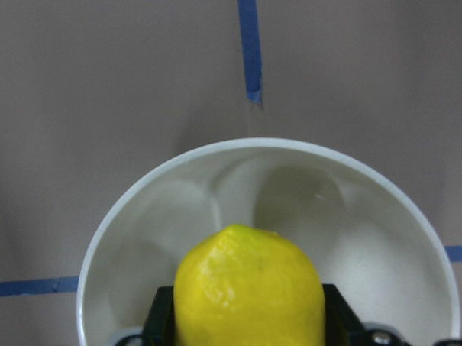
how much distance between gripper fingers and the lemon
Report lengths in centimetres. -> About 2.9 centimetres from the lemon.
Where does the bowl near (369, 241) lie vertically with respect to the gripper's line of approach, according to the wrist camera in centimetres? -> Moving 1.9 centimetres up aligns it.
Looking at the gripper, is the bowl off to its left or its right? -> I'm going with right.
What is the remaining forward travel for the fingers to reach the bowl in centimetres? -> Close to 3.1 centimetres.
